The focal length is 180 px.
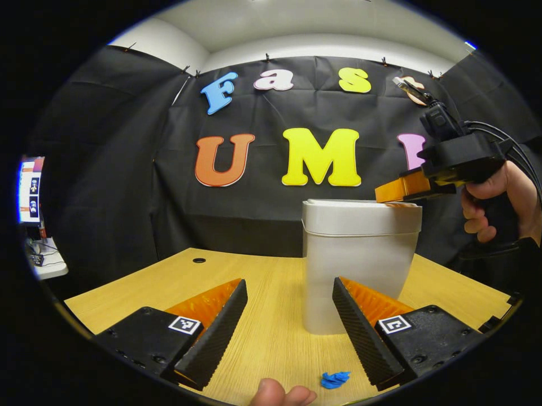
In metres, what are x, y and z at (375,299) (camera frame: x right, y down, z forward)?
(0.072, 0.079, 0.095)

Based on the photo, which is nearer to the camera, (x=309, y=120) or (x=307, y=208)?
(x=307, y=208)

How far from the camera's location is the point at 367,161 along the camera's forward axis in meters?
0.692

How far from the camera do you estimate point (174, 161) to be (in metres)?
0.810

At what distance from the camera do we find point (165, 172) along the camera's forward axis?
809 millimetres

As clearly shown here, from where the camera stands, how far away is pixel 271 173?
0.756 metres

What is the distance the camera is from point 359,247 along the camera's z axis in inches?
8.68

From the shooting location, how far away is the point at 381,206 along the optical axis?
21.2cm

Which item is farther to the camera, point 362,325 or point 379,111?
point 379,111

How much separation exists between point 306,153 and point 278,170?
0.491 feet

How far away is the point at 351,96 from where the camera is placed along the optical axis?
0.704 m

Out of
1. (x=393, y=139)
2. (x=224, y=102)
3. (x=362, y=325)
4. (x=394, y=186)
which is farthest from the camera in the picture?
(x=224, y=102)

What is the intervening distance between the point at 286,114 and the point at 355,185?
1.604ft

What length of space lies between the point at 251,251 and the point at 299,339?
0.536 meters

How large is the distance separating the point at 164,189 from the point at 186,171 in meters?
0.162

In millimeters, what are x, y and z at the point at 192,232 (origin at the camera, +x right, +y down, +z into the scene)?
(-382, 158, 805)

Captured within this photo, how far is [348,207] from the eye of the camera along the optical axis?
21.8 centimetres
